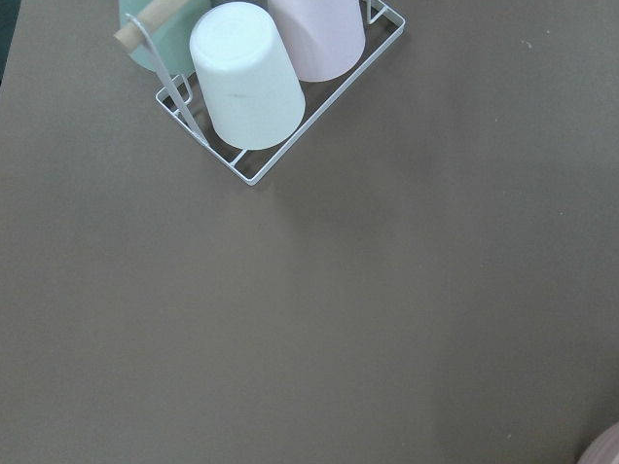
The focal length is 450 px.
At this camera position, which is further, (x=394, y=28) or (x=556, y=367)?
(x=394, y=28)

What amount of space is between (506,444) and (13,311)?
44.8cm

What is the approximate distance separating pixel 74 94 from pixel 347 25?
285 mm

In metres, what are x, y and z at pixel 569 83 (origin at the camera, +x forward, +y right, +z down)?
(0.467, 0.269, -0.154)

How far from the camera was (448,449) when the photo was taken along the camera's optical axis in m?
0.39

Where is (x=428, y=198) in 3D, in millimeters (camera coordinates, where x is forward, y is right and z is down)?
(436, 115, -32)

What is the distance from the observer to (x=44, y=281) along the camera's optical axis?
40.9cm

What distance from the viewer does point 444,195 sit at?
43.7 centimetres

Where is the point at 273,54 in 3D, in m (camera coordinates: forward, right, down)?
(0.297, -0.023, -0.116)

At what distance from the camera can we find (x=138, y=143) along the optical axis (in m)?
0.44

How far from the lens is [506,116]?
1.499 feet

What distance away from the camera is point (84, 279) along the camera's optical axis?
41.0 centimetres

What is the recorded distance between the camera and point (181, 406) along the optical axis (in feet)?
1.27

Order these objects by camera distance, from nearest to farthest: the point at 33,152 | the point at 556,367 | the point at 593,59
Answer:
the point at 556,367, the point at 33,152, the point at 593,59

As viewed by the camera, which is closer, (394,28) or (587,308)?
(587,308)

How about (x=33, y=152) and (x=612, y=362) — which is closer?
(x=612, y=362)

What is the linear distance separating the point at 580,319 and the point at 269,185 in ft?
1.03

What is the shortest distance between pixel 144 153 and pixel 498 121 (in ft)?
1.16

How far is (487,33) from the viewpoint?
478 millimetres

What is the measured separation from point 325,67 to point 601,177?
29.7cm

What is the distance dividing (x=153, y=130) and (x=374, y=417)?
1.106 feet

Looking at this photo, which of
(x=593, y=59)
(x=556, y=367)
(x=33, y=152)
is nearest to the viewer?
(x=556, y=367)

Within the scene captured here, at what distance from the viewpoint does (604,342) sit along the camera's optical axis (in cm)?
40.9
